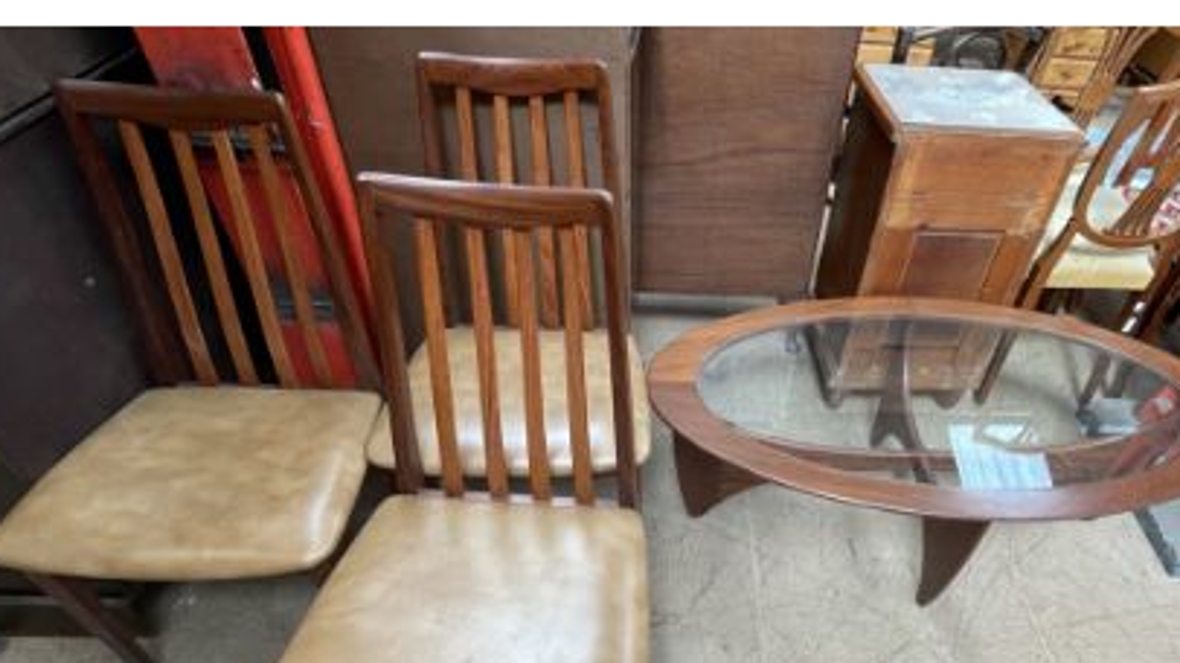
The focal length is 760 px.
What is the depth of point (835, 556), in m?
1.59
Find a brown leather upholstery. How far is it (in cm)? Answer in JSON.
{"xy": [199, 487], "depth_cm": 116.9}
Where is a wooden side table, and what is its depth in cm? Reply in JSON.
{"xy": [940, 205], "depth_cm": 160.1}
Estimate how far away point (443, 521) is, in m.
1.14
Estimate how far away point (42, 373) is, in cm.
122.0
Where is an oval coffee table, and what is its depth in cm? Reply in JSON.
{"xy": [940, 414], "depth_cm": 144.3}
